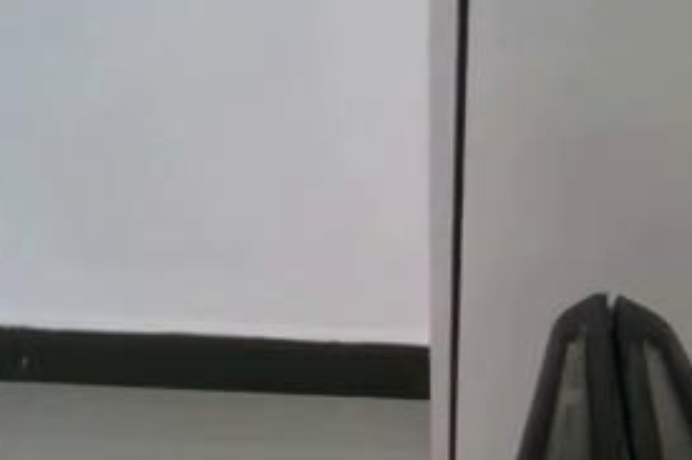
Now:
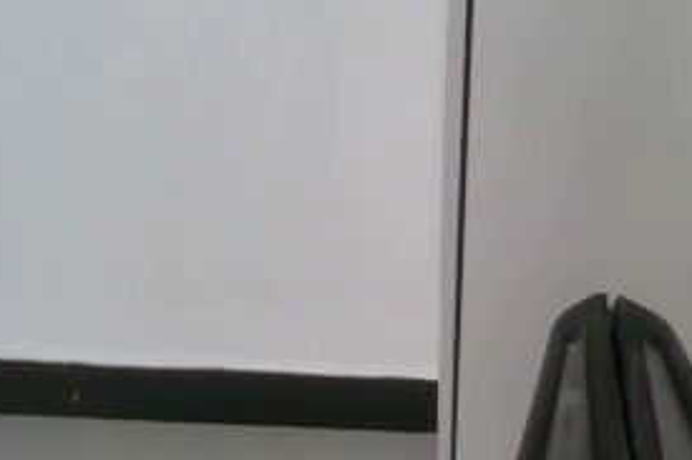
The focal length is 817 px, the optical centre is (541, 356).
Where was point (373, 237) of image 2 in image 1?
[356, 188]
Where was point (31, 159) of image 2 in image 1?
out of view
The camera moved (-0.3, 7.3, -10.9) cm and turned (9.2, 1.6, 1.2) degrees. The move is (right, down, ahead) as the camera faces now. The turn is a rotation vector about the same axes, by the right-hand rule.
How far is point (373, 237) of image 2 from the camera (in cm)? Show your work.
In image 1: (356, 188)
Lens distortion: small
Corrected for the turn = (356, 188) rotated by (-9.2, -1.6, -1.2) degrees = (334, 325)
Shift in y = 325 − 237 = 88 px
Pixels from centre = 325 − 356 = -31 px
Depth = (focal length × move down − pixels from centre × move ahead) ÷ shift = (817 × 7.3 − (-31) × (-10.9)) ÷ 88 = (5964.1 − 337.9) ÷ 88 = 5626.2 ÷ 88 = 63.9 cm
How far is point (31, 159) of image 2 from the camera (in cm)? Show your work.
In image 1: out of view, so can't triangulate
Depth ≈ 58.7 cm
